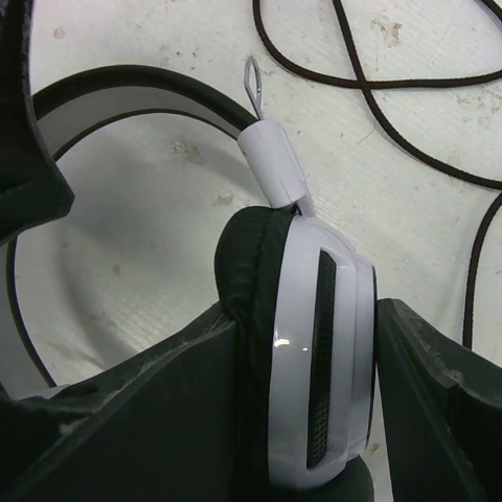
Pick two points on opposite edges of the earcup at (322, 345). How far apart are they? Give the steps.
Real size ≈ 4.0 cm
Edges: (238, 352), (372, 341)
Size in the image = √((372 − 238)² + (352 − 341)²) = 134 px
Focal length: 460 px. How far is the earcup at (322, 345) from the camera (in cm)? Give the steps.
Depth = focal length × real size ÷ size in the image = 460 × 4.0 ÷ 134 = 13.7 cm
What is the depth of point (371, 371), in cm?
13.7
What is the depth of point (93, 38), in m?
0.25
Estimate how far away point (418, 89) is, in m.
0.26
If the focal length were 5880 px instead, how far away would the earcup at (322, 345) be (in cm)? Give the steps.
Depth = focal length × real size ÷ size in the image = 5880 × 4.0 ÷ 134 = 175.5 cm
